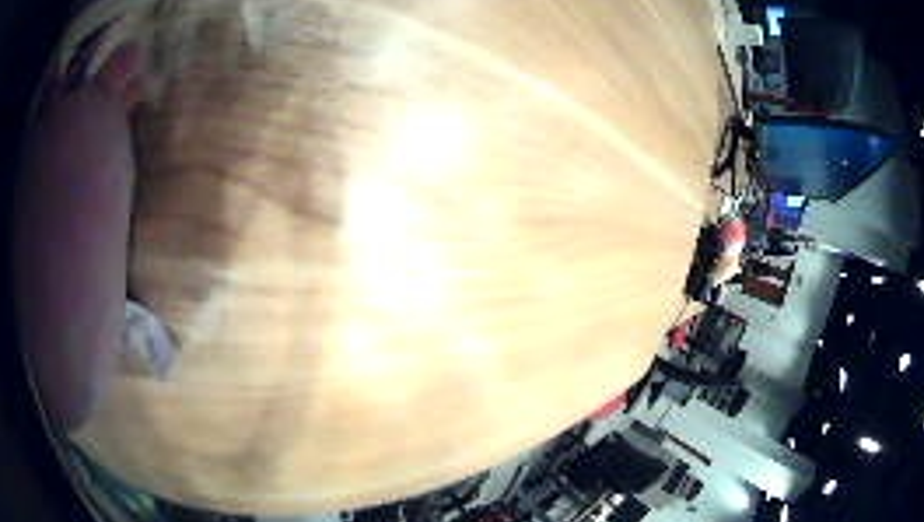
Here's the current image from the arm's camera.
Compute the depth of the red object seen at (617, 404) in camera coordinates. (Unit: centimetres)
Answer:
112.2
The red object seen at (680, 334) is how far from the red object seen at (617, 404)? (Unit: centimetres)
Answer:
109.4
